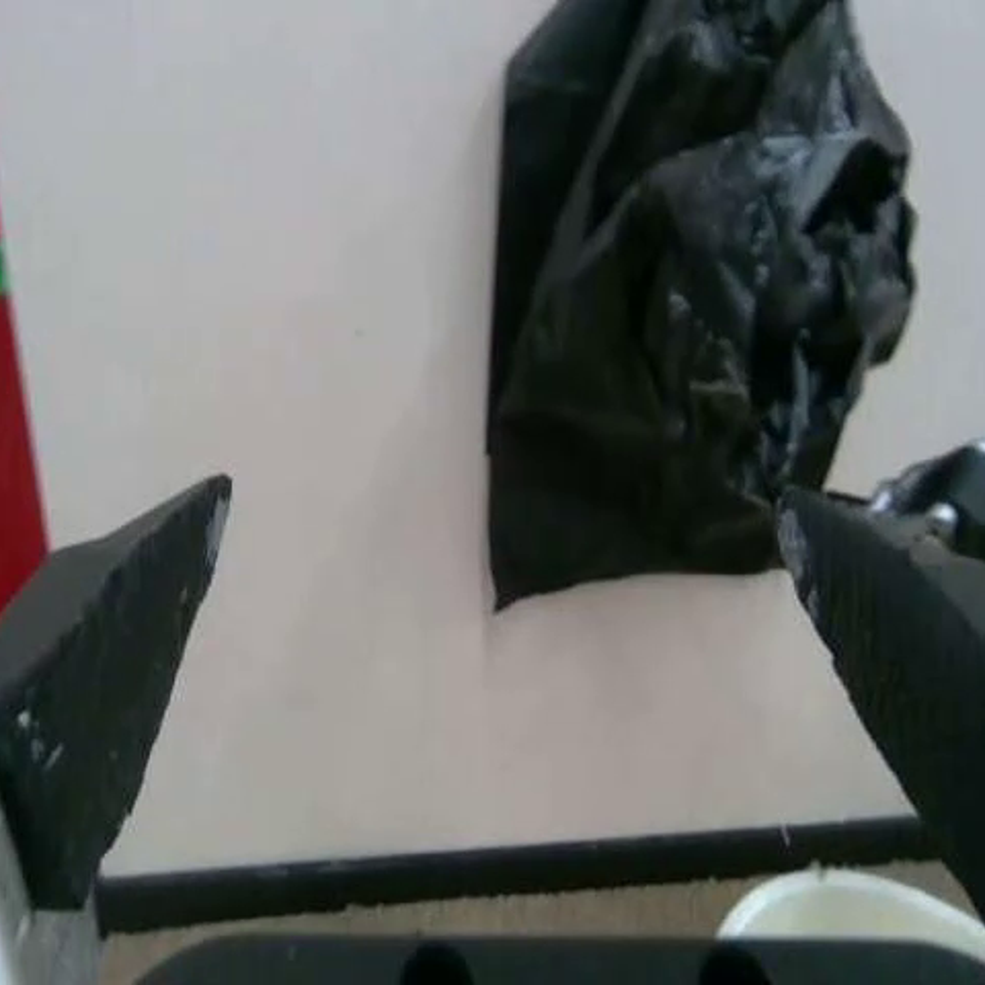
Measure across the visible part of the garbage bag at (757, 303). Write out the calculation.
Physical span ≈ 27.9 cm
Endpoints: (495, 303), (908, 303)
Span in pixels = 908 - 495 = 413 px
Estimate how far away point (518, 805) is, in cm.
72.7
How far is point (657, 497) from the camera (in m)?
0.577
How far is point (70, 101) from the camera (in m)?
0.477
